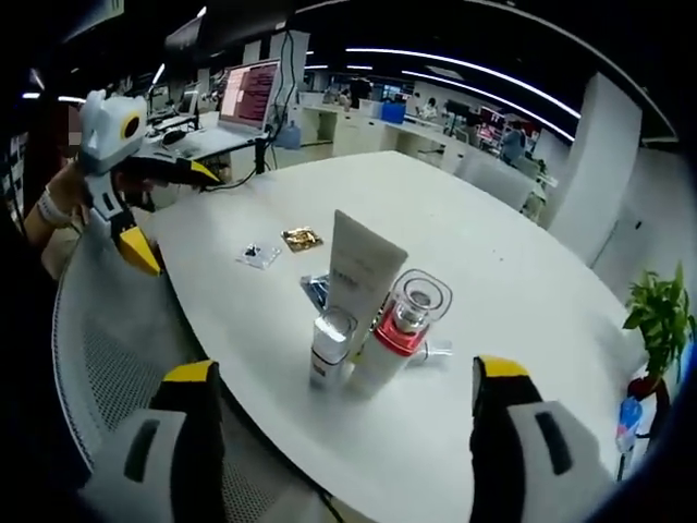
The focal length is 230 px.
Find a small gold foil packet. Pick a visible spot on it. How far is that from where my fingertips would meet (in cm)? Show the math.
Where the fingertips would meet: pixel (364, 354), depth: about 12.8 cm
Small gold foil packet: pixel (303, 239), depth: about 43.0 cm
Ahead = object depth - fingertip depth = 43.0 - 12.8 = 30.2 cm
Right of the fingertips: about -9.2 cm
Down from the fingertips: about -9.7 cm
Straight-line distance = sqrt(ahead^2 + right^2 + down^2) = sqrt(30.2^2 + (-9.2)^2 + (-9.7)^2) = 33.0 cm
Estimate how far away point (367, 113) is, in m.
2.489
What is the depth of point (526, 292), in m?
0.405
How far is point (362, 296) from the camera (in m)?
0.166
